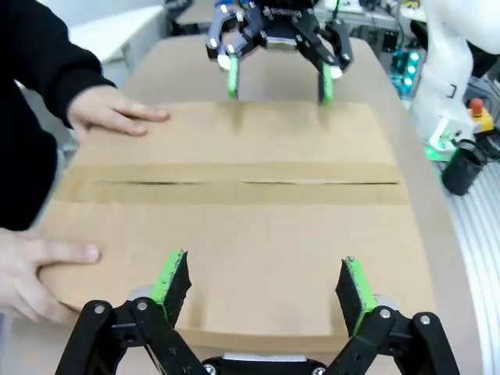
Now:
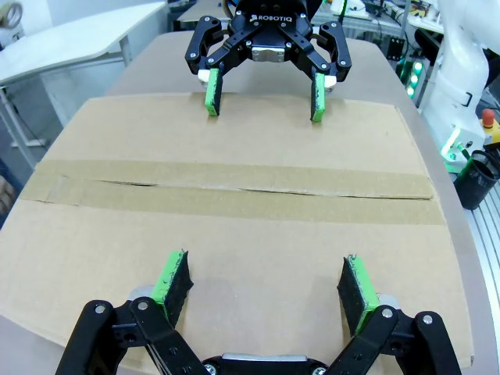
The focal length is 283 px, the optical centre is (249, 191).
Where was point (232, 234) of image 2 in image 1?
[231, 219]
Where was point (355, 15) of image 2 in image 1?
[349, 10]
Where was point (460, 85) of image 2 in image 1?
[445, 78]
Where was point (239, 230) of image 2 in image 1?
[236, 215]
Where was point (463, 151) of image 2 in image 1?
[452, 140]
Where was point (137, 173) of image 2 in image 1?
[154, 174]
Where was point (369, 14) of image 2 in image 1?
[363, 8]
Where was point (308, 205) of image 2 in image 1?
[290, 194]
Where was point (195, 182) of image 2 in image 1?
[201, 179]
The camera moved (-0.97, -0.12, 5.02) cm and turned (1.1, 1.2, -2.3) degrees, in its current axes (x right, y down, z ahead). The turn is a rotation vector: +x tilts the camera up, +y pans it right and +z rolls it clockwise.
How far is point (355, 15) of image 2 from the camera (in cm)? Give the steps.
Match in image 1: (349, 10)
Lens distortion: too large to triangulate
Depth by eye: about 118.8 cm
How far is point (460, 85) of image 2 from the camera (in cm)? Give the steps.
Match in image 1: (445, 78)
Lens distortion: too large to triangulate
Depth by eye: about 42.1 cm
